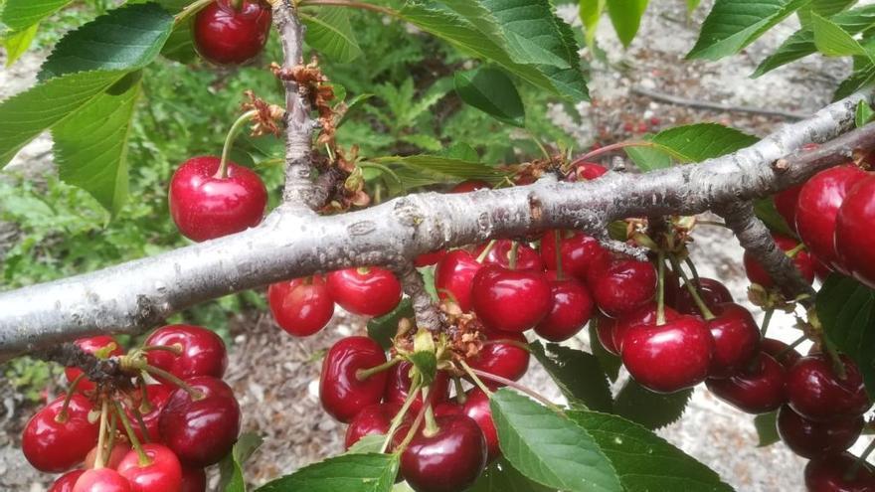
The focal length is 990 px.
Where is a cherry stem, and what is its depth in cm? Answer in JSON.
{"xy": [231, 141], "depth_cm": 26.7}
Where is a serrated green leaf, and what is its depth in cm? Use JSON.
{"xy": [576, 376], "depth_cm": 31.7}
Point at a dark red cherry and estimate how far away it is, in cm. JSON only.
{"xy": [215, 199], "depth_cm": 25.7}
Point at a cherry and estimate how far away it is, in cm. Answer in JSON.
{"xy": [824, 208], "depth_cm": 22.5}
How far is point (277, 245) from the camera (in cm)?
21.5
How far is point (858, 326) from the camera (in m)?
0.255
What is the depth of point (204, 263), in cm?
21.0
